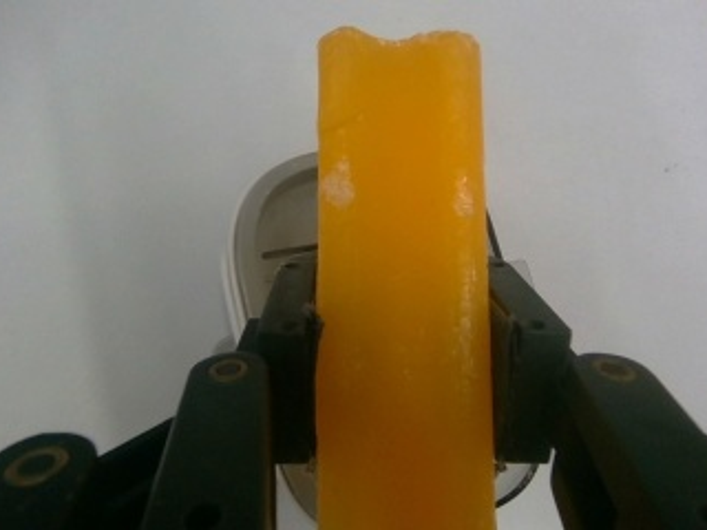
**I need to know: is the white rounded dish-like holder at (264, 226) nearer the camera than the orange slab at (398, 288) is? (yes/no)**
no

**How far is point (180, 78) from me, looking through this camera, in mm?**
Approximately 213 millimeters.

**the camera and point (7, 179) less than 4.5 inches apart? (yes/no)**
no

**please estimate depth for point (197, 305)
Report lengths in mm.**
Around 198 millimeters.

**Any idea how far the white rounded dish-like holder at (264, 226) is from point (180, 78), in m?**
approx 0.10 meters

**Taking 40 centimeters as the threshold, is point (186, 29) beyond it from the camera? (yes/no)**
no

